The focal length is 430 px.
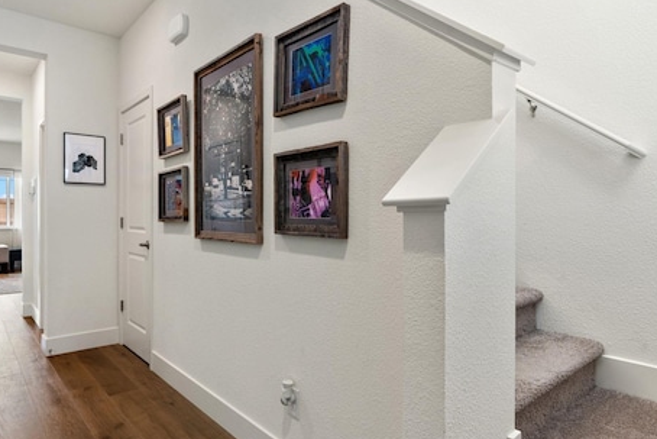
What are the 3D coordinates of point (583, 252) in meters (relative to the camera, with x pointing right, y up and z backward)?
(1.09, -0.14, -1.91)

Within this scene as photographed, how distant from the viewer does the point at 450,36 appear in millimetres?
1230

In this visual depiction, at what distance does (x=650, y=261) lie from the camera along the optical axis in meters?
1.75

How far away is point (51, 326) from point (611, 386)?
3714 mm

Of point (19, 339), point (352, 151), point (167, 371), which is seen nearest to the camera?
point (352, 151)

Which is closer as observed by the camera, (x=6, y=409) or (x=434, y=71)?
(x=434, y=71)

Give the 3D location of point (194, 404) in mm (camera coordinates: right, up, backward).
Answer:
(-802, -1103, -2498)

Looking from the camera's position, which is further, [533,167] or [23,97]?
[23,97]

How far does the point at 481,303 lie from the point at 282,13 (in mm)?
1448

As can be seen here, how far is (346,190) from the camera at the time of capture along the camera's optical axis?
5.12 feet

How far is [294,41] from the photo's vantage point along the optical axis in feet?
5.83

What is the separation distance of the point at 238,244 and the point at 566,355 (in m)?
1.49

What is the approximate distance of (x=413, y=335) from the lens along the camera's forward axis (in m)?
1.06

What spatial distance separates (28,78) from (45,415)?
12.5 feet

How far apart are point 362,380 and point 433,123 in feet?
2.93

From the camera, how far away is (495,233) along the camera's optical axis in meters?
1.15

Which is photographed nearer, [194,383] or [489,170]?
[489,170]

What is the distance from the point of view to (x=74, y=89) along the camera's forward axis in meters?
3.44

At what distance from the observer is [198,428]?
2248mm

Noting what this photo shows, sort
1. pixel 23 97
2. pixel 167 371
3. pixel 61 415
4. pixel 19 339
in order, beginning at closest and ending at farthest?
pixel 61 415 < pixel 167 371 < pixel 19 339 < pixel 23 97

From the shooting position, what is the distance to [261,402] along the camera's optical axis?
2.00 meters

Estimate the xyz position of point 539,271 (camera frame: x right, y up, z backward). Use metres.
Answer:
(0.97, -0.24, -2.05)

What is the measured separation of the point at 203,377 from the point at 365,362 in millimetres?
1344
